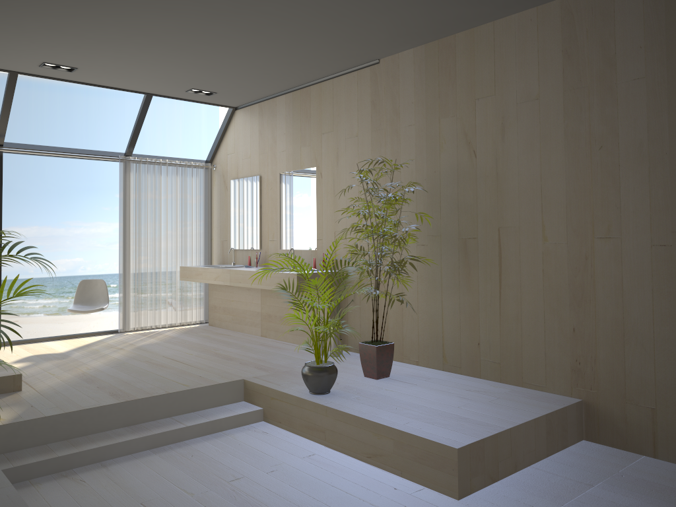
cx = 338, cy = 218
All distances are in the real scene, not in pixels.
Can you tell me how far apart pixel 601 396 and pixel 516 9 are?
9.05 feet

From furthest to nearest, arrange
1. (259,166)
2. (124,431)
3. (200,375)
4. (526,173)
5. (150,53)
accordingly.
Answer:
(259,166) > (150,53) > (200,375) > (526,173) > (124,431)

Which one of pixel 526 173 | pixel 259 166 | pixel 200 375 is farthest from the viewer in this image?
pixel 259 166

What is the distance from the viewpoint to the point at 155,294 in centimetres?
711

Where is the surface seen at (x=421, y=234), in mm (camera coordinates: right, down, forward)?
(715, 133, 5002)

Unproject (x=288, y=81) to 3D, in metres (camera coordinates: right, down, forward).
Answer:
(-0.52, -1.44, 6.15)

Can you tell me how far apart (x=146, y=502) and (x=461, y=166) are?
3.21m

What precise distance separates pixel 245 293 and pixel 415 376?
2833 millimetres

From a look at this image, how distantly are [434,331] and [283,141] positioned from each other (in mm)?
2843

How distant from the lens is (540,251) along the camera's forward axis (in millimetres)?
4165

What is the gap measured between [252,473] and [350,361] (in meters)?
1.94

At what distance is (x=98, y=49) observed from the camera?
508 centimetres

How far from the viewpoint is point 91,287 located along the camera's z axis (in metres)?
6.46

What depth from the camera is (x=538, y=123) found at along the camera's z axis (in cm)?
419

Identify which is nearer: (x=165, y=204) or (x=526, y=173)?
(x=526, y=173)

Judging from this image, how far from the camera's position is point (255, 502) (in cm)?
302

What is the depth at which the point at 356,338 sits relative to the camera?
559 cm

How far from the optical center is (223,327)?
23.7 feet

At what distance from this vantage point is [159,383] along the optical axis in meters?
4.46

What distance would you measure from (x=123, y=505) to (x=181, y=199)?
481cm

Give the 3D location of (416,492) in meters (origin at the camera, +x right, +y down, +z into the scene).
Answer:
(0.42, 1.46, 3.12)

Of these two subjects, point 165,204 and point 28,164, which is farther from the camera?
point 28,164

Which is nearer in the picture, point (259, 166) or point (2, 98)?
point (259, 166)
